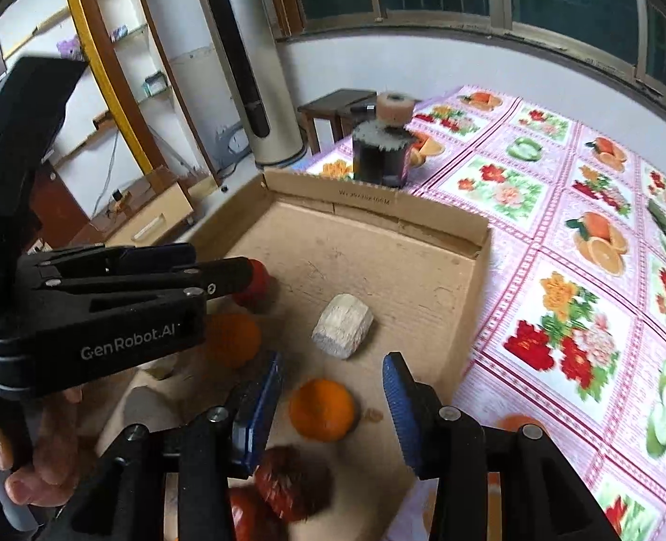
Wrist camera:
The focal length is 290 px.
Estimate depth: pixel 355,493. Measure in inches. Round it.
5

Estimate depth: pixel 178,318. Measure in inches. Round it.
3

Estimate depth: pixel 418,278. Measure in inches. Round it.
8

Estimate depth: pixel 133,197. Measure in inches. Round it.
57

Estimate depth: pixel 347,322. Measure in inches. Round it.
6

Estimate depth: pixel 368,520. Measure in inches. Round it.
4

